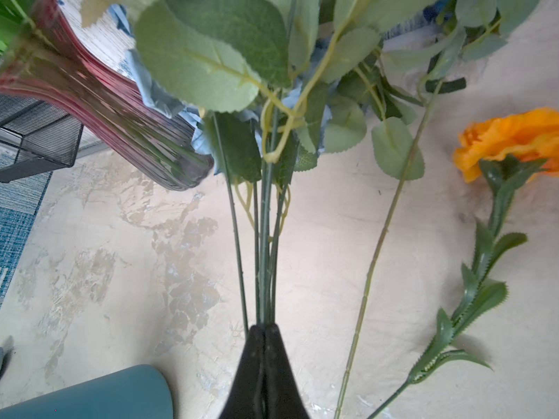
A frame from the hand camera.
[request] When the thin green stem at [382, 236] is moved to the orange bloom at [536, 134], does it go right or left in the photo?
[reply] right
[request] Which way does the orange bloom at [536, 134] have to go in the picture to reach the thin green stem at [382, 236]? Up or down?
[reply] down
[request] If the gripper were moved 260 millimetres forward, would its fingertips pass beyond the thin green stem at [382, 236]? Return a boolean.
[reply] true
